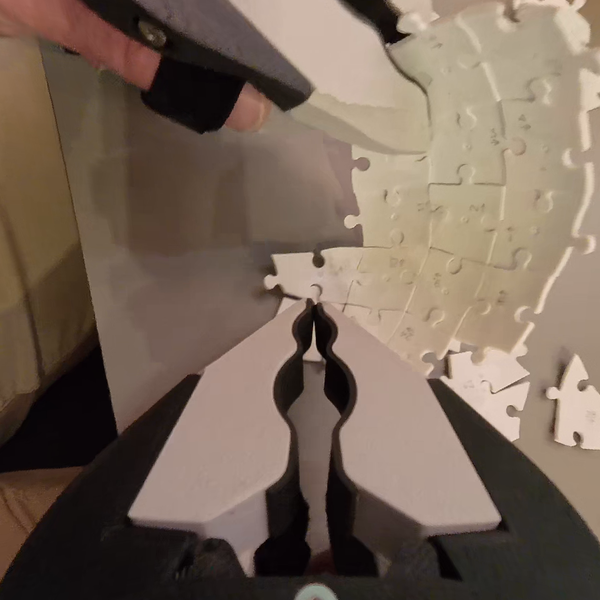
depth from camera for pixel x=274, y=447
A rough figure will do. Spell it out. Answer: Three inches.
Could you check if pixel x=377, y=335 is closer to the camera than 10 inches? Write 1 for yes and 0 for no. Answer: 1
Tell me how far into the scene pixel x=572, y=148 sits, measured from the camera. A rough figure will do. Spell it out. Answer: Four inches.
